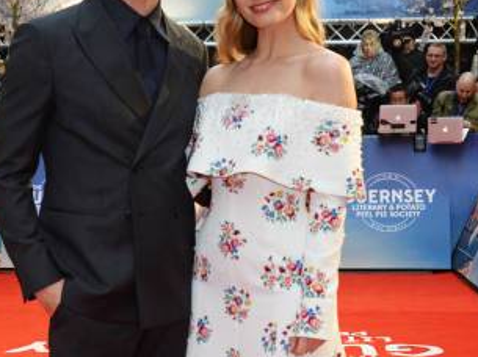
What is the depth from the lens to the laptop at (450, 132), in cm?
816.4
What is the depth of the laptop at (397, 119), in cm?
822.7
